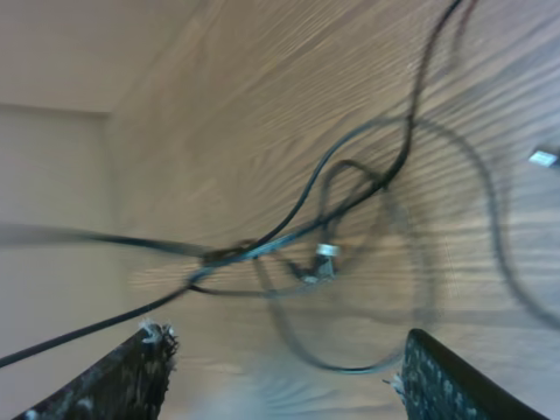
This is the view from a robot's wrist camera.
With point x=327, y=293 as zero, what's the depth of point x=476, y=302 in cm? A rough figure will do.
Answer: -12 cm
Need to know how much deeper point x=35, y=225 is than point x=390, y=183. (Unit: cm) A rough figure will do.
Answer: 50 cm
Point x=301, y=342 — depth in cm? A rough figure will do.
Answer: 45 cm
